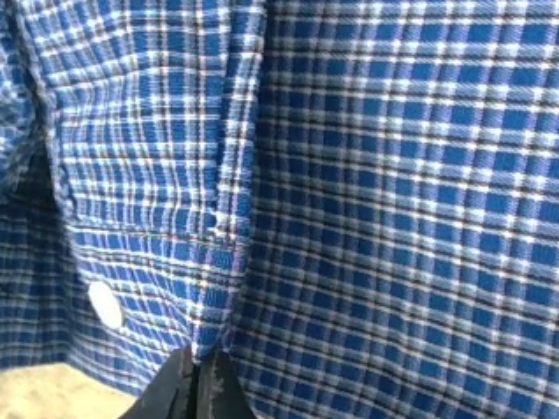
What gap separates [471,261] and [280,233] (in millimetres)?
47

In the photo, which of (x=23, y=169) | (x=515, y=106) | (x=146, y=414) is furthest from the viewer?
(x=23, y=169)

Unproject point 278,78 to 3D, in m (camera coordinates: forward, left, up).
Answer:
(0.162, 0.001, 0.030)

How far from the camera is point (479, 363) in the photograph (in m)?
0.141

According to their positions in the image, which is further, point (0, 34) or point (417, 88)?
point (0, 34)

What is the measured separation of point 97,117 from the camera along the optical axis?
16.5 centimetres

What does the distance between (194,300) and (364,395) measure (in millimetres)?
45

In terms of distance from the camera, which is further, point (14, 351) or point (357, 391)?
point (14, 351)

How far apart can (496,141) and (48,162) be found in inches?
4.65

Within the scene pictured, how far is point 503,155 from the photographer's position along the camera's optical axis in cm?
13.4

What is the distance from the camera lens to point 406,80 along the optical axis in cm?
14.5

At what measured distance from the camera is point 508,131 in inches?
5.25

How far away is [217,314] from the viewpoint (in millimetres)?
147

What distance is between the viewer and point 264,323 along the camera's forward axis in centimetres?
17.1

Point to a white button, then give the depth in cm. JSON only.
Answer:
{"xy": [106, 303], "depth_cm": 17.3}

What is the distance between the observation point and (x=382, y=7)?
0.484 ft

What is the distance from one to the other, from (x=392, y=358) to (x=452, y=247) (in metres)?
0.030

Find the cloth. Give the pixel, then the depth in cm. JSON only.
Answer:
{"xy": [493, 127], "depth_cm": 13.5}

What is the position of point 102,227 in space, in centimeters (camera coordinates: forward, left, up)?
(16.7, 4.3, -0.5)
